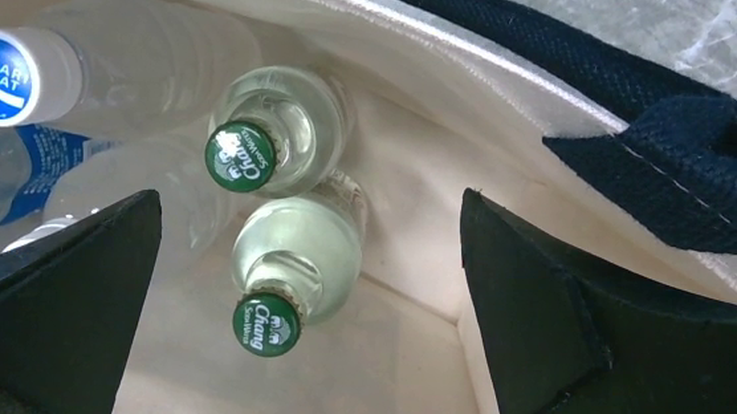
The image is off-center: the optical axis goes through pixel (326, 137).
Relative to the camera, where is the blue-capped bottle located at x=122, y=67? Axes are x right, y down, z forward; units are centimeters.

(-7.7, -2.7, 19.8)

